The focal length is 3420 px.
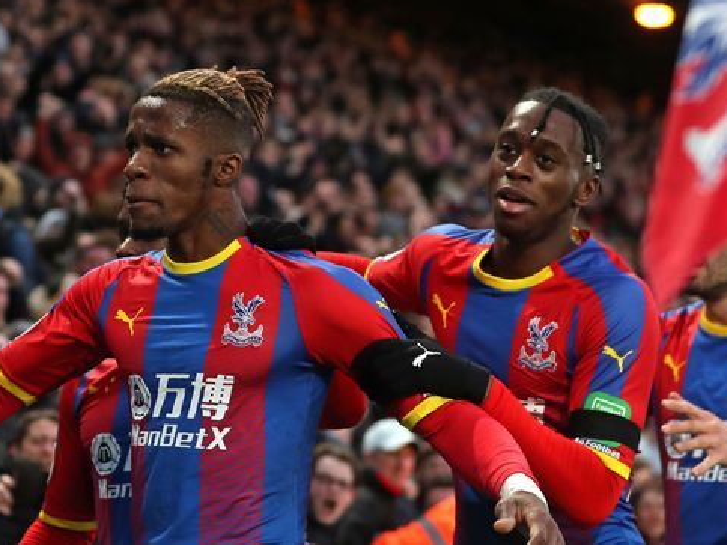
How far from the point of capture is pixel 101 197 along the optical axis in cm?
2392

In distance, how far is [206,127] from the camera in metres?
8.59

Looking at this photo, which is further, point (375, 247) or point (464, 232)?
point (375, 247)

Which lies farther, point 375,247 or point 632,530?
point 375,247

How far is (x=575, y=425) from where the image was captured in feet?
29.6

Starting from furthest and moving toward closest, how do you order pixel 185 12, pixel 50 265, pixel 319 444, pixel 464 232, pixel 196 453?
pixel 185 12 > pixel 50 265 > pixel 319 444 > pixel 464 232 > pixel 196 453

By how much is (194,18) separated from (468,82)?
10057 millimetres

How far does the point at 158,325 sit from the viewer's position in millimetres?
8577

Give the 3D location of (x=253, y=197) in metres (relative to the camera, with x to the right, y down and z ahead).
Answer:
(-0.94, -0.64, 29.17)

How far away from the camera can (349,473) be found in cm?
1618

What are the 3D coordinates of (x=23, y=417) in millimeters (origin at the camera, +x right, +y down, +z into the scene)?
(-1397, 597, 14038)

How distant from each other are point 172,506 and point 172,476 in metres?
0.07

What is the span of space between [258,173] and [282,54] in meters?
15.0

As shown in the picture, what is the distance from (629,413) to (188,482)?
140cm

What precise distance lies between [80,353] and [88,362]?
0.30 ft

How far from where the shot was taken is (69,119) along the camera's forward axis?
29.1 m

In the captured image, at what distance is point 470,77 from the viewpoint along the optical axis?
56.0 m

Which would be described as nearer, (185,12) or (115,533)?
(115,533)

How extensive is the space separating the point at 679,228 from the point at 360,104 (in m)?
39.8

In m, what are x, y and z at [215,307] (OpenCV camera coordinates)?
(-0.37, 0.09, 8.49)

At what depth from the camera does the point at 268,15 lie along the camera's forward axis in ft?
163

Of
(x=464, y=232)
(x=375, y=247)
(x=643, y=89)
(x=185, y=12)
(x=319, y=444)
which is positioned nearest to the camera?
(x=464, y=232)

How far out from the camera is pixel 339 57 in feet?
164
